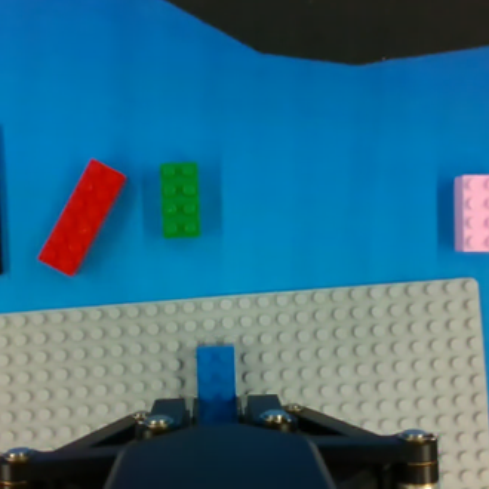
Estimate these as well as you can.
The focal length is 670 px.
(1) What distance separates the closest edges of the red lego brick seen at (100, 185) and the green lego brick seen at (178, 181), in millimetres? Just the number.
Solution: 15
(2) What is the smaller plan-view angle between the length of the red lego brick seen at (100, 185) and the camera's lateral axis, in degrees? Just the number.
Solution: 63
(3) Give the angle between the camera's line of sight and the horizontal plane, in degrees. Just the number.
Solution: 87
